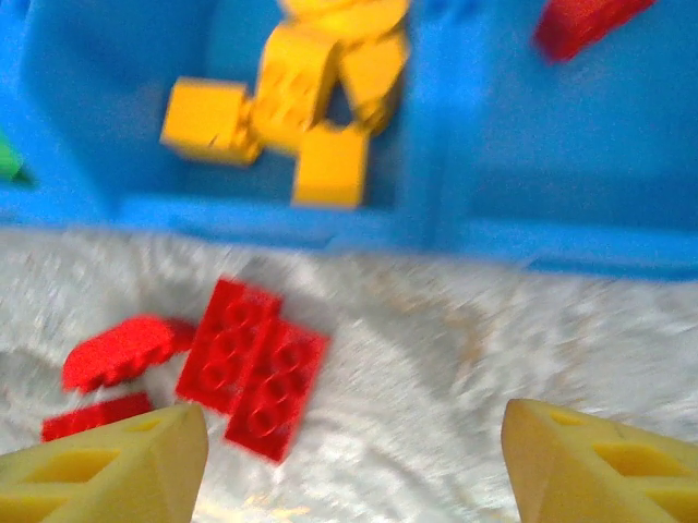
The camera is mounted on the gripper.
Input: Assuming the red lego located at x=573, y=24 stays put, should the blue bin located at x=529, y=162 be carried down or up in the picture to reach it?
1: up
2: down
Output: 1: up
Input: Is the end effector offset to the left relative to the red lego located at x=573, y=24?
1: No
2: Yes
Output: 2: Yes
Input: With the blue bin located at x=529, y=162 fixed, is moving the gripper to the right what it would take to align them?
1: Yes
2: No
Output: 1: Yes
